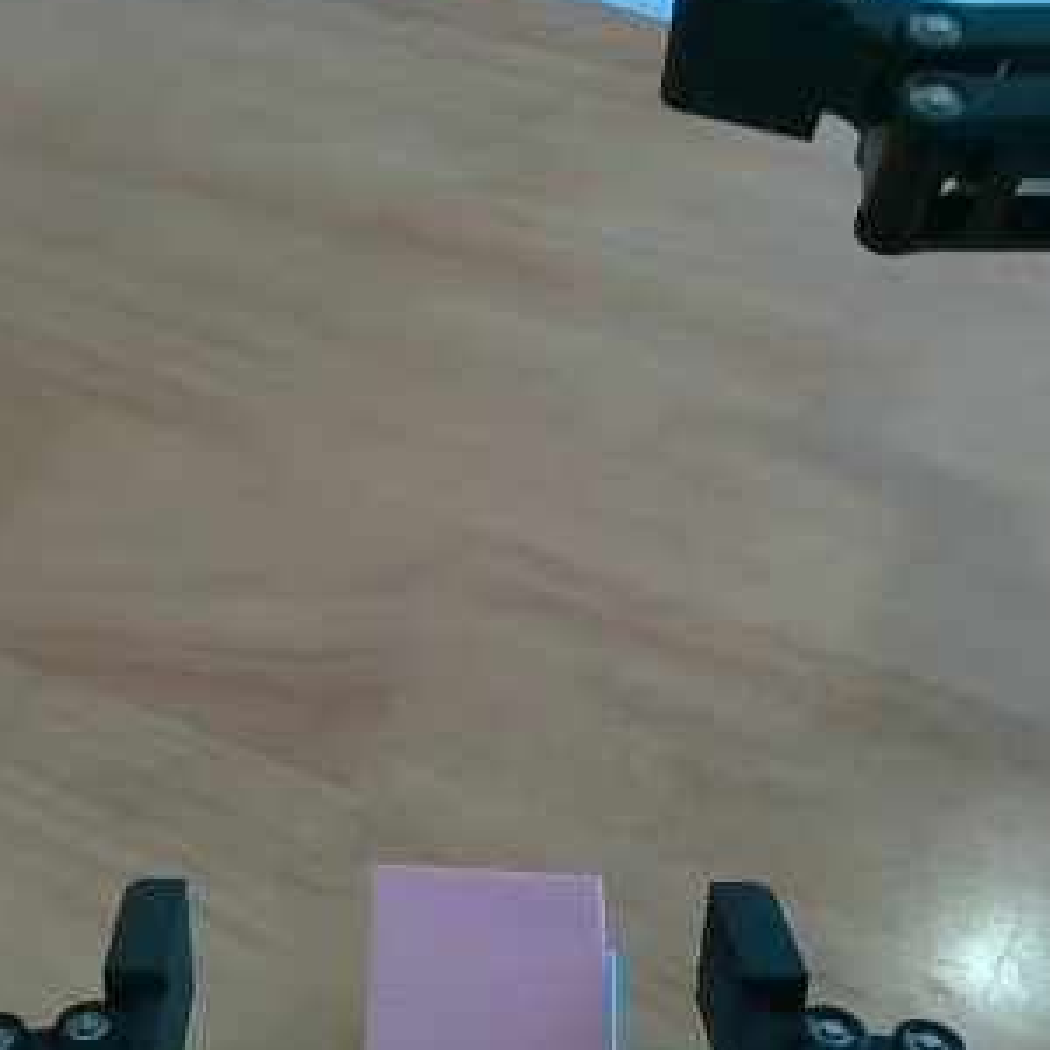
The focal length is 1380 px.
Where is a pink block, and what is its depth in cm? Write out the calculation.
Position in the image: (491, 999)
Endpoints: (370, 1010), (608, 1021)
Span in the image = √((608 - 370)² + (1021 - 1010)²) = 238 px
Actual span ≈ 2.8 cm
Distance = focal length × actual span / span in the image = 1380 × 2.8 / 238 = 16.2 cm
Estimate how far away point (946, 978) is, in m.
0.262
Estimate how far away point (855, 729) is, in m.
0.295
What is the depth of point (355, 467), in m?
0.337
